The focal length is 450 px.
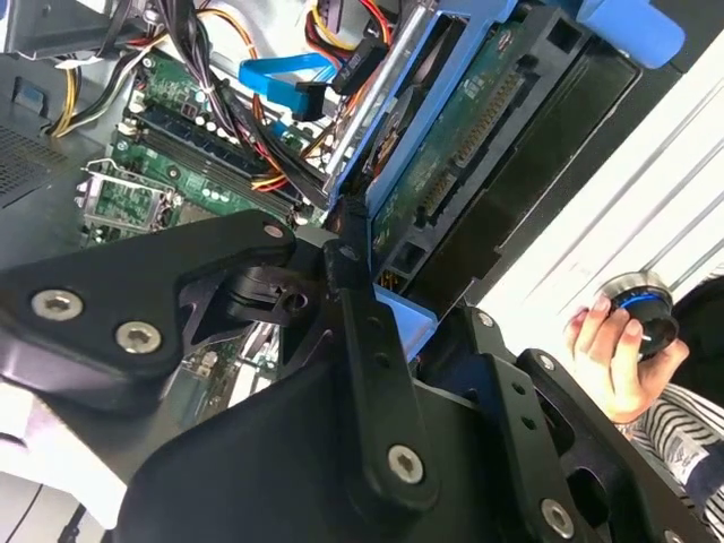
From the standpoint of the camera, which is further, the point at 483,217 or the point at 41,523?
the point at 41,523

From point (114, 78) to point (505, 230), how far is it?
1.122ft

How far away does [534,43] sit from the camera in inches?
3.58

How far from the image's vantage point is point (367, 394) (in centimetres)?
7.1

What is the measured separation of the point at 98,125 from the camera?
36.2 cm

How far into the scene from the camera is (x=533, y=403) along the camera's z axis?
0.09 meters

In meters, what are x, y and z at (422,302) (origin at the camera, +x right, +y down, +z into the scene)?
(0.017, 0.009, 0.124)

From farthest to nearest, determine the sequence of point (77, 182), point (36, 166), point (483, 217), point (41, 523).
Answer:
1. point (41, 523)
2. point (77, 182)
3. point (36, 166)
4. point (483, 217)

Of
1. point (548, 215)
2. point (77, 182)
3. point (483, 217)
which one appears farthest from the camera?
point (77, 182)

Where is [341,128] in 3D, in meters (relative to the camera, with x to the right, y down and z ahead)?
(-0.011, -0.080, 0.254)

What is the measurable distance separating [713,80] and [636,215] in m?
0.12

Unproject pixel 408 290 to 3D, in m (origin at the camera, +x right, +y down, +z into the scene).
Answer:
(0.014, 0.006, 0.124)

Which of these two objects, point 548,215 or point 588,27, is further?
point 548,215

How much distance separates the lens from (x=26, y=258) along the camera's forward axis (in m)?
0.33

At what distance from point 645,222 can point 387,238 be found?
37.9cm

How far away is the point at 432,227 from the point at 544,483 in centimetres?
6.2

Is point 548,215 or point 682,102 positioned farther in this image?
point 682,102

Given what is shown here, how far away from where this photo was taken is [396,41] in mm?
202

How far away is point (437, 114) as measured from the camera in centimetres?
12.4

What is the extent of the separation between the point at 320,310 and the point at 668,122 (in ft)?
1.27

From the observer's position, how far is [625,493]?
85 mm

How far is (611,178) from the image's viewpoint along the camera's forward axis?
0.39 m

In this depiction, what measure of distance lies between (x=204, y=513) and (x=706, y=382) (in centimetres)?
85.2
